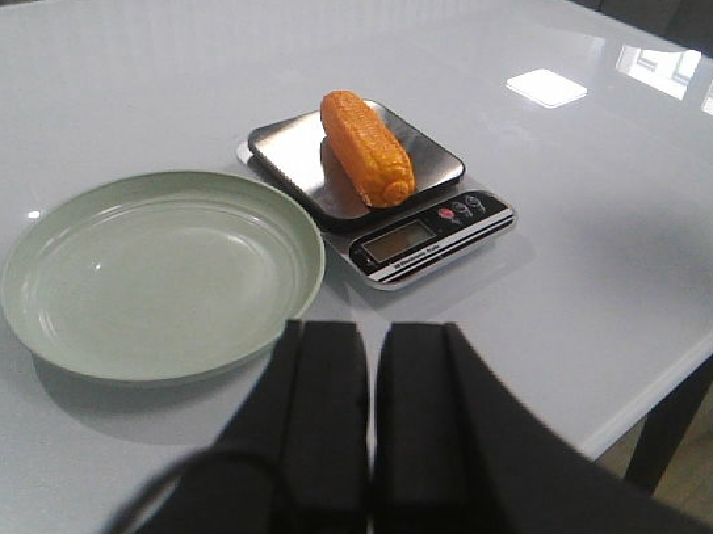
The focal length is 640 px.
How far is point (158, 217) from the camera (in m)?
0.480
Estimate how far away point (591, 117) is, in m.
0.683
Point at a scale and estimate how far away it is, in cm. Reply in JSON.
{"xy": [393, 246], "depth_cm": 45.2}
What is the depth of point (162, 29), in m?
0.773
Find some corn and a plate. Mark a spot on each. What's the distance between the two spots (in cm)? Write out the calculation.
Corn: at (376, 160), depth ≈ 44.4 cm
Plate: at (159, 277), depth ≈ 43.4 cm
Gap in the image plane ≈ 16.6 cm
Depth gap = 44.4 - 43.4 = 1.0 cm
Straight-line distance = sqrt(gap in the image plane^2 + depth gap^2) = sqrt(16.6^2 + 1.0^2) = 16.6 cm
